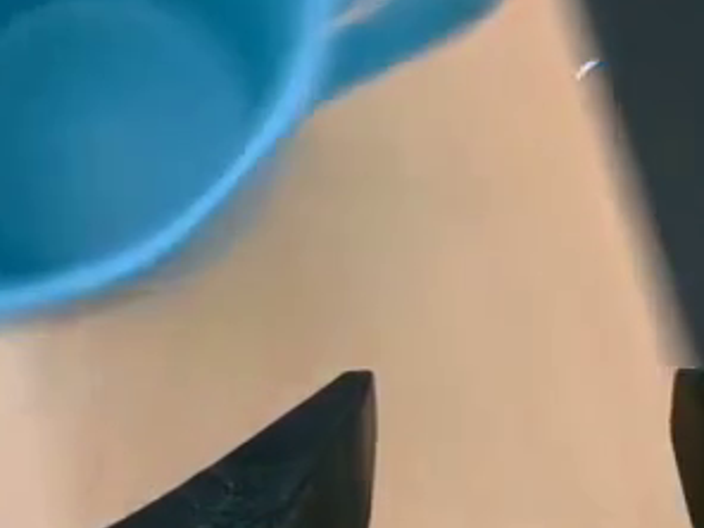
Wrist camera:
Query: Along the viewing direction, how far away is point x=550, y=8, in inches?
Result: 7.8
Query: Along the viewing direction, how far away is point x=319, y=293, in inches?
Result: 7.2
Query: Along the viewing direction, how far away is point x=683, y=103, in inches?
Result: 8.9
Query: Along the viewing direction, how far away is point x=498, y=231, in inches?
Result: 7.5
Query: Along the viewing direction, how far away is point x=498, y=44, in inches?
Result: 7.7
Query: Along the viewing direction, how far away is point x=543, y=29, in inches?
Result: 7.8
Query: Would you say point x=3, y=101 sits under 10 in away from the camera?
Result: Yes
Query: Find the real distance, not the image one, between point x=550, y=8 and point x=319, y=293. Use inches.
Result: 3.8
